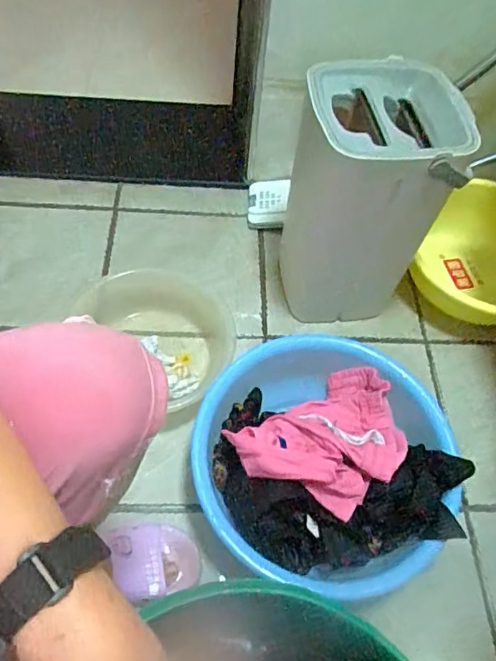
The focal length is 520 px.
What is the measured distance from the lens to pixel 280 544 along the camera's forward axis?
0.67 metres

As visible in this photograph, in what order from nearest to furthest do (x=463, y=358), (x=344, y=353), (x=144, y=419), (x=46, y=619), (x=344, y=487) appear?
(x=46, y=619)
(x=144, y=419)
(x=344, y=487)
(x=344, y=353)
(x=463, y=358)

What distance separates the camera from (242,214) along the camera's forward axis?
105.8 centimetres

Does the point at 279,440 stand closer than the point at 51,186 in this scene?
Yes

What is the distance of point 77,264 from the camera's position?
0.98 meters

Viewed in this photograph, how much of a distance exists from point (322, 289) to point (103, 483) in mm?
646

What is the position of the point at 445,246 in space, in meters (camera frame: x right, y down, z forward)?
(0.415, -0.177, 1.089)

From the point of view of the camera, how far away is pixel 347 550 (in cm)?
67.5

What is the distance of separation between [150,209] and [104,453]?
2.663 feet

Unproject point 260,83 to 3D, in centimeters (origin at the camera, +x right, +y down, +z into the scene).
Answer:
(2.3, -44.9, 94.2)

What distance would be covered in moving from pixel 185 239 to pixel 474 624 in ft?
2.65

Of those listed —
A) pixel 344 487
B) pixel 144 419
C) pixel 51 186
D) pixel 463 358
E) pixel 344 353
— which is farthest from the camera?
pixel 51 186

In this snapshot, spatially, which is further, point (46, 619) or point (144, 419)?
point (144, 419)

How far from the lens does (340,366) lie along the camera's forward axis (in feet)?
2.66

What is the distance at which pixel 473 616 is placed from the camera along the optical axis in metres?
0.72

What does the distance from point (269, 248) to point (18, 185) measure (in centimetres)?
51.4

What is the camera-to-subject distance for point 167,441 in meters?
0.80

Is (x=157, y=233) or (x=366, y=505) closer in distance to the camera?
(x=366, y=505)

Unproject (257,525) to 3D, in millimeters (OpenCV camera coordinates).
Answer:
(13, 252, 670)

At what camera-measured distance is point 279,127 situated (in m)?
0.99

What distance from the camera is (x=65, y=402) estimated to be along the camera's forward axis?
0.33 meters

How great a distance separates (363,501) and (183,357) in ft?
1.23

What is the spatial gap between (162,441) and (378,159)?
503 mm
